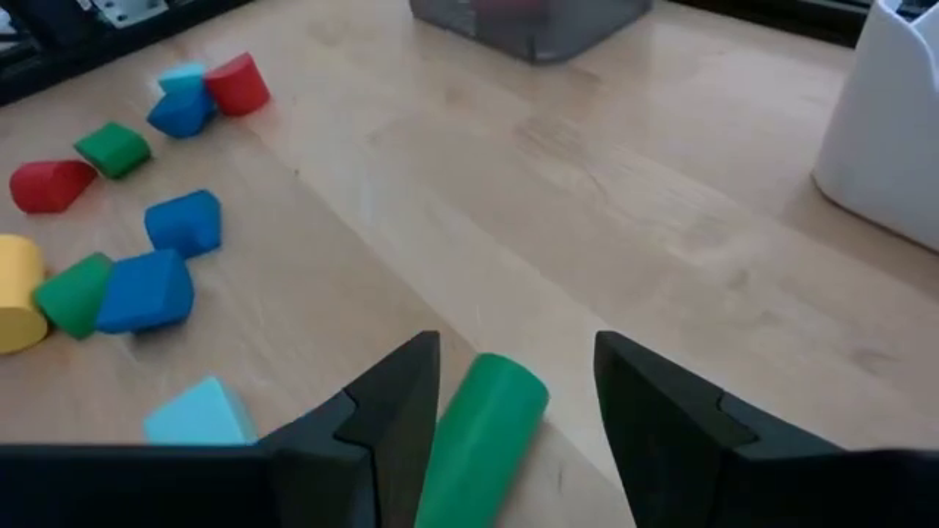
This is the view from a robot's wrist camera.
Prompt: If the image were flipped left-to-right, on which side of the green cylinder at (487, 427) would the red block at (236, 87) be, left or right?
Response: right

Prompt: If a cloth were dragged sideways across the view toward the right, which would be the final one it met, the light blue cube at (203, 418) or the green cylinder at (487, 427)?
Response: the green cylinder

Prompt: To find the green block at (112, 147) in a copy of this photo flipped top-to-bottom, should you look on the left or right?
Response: left

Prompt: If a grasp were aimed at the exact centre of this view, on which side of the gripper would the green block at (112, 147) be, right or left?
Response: left

